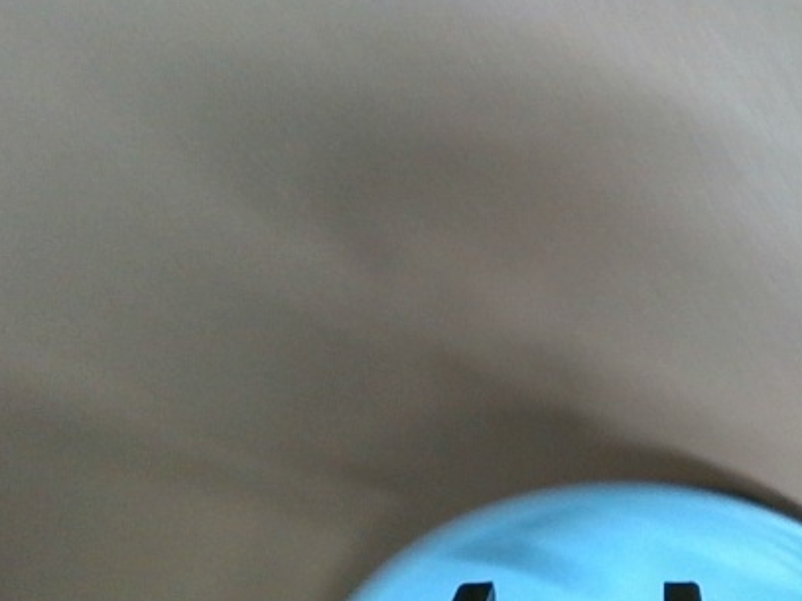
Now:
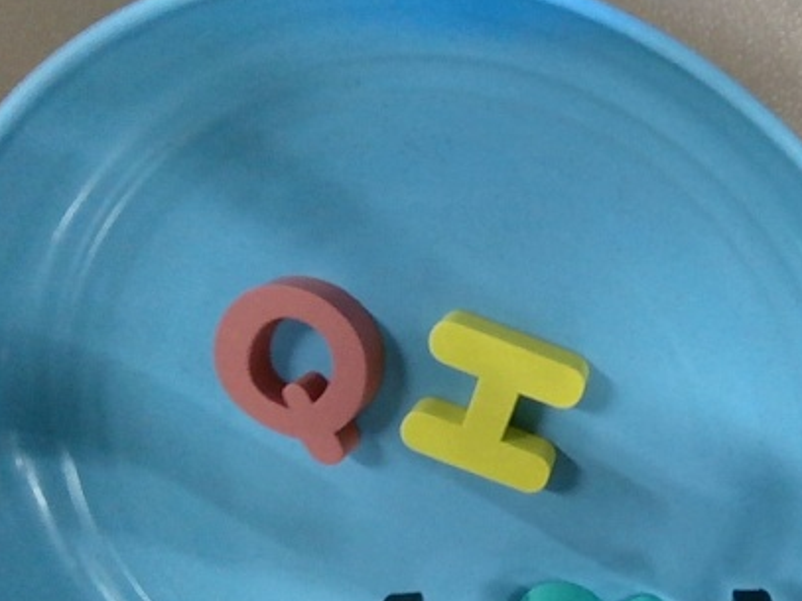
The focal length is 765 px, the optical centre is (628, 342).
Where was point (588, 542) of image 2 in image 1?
out of view
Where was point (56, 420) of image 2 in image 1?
out of view
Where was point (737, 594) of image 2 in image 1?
on the gripper
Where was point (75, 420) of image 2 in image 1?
out of view
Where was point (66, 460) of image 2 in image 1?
out of view
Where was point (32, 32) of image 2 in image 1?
[347, 501]
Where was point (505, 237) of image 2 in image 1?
hidden
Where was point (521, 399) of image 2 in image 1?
out of view
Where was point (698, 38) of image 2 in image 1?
[784, 469]
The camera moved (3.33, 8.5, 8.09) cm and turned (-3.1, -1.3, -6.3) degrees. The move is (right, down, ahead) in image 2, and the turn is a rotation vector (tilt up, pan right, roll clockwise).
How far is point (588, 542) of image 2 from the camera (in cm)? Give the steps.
Same point in image 1: out of view, so can't triangulate
Depth ≈ 16.6 cm
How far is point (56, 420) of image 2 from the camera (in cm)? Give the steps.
Same point in image 1: out of view, so can't triangulate
Depth ≈ 15.8 cm
